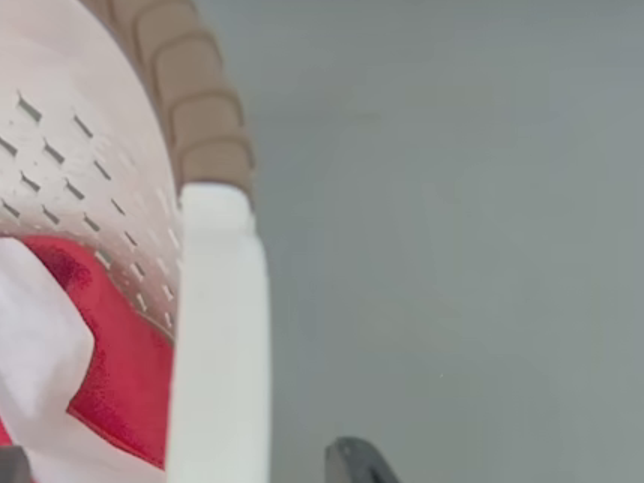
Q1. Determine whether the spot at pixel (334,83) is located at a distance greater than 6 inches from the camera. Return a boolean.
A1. True

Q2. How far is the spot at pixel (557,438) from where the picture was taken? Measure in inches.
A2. 8.6 inches

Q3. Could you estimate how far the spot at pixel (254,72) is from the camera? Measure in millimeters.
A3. 249 millimeters

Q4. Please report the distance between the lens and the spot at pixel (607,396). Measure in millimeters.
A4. 223 millimeters

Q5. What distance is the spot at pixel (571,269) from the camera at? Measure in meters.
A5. 0.234 meters

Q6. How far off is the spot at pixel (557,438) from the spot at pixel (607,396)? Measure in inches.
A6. 0.7 inches

